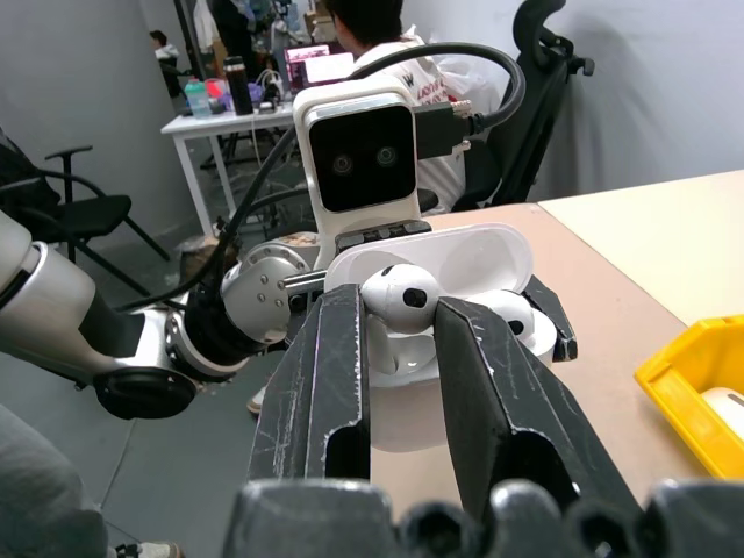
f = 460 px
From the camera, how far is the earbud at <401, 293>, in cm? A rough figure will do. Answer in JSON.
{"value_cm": 10}
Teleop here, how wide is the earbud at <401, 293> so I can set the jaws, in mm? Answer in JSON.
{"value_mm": 17}
